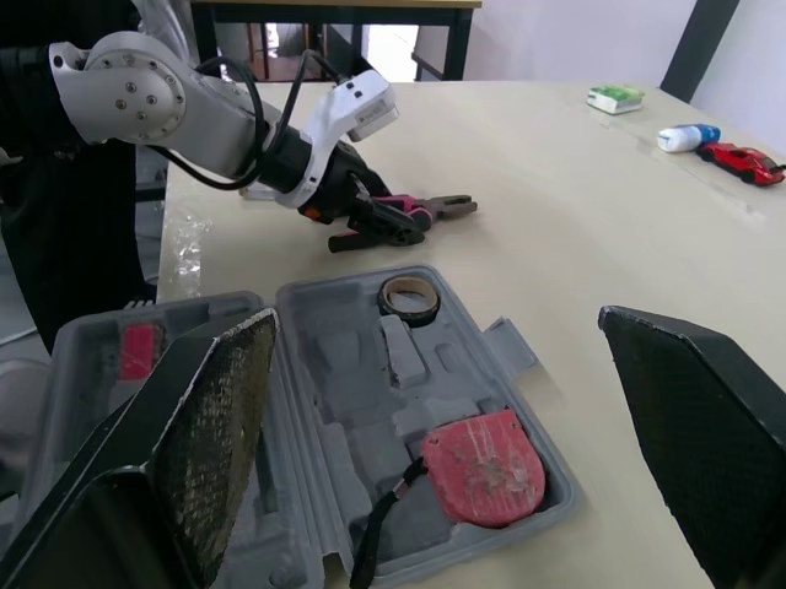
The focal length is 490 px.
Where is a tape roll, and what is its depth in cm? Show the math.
Position in the image: (397, 285)
Edges: (381, 286), (438, 312)
Size in pixels = √((438 - 381)² + (312 - 286)²) = 63 px
Real size ≈ 4.4 cm
Distance = focal length · real size / size in pixels = 490 · 4.4 / 63 = 34.2 cm
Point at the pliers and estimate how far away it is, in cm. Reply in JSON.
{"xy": [426, 211], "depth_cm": 43.8}
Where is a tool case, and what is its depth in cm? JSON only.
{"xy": [345, 428], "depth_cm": 26.0}
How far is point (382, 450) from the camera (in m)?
0.256
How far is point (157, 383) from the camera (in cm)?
6.5
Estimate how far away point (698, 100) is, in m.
0.923
